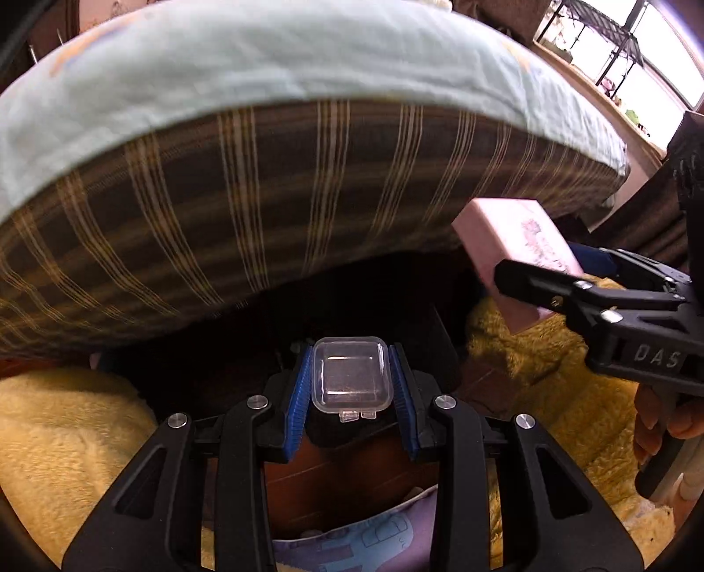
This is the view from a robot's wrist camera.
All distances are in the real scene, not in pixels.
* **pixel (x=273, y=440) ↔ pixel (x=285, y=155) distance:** 10.4 cm
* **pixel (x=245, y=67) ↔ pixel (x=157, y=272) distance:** 11.0 cm
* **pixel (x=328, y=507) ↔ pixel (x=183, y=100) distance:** 57.0 cm
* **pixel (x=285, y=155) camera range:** 10.2 cm
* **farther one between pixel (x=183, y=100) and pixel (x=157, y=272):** pixel (x=157, y=272)
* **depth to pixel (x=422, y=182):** 14.8 cm
